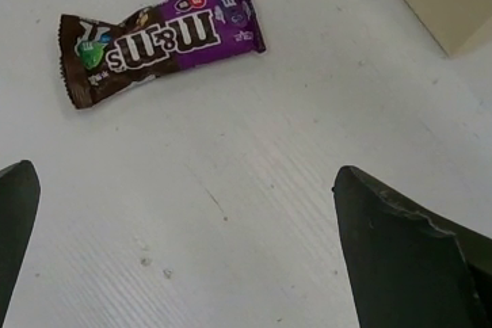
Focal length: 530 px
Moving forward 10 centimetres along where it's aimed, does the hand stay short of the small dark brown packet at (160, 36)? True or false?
True.
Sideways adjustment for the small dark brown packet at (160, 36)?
2.4 centimetres to the left.
